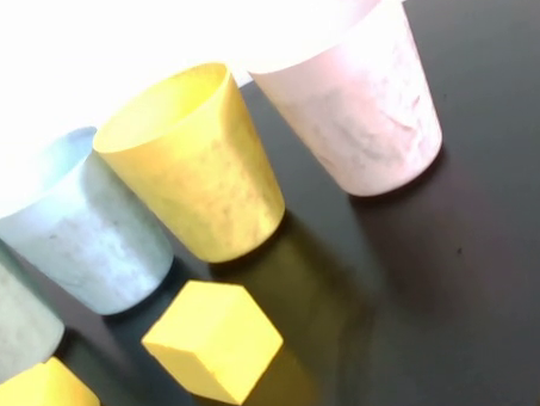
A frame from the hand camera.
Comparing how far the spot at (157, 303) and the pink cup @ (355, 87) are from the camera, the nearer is the pink cup @ (355, 87).
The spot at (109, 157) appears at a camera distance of 30.9 centimeters.
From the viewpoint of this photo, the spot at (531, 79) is 32.8 centimeters away.
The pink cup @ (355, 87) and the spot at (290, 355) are 10.7 centimeters apart.
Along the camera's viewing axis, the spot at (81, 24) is 56.6 centimeters out.
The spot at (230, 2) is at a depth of 55.0 centimeters.
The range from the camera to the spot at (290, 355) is 27.0 centimeters.
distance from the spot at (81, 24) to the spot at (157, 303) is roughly 29.5 centimeters
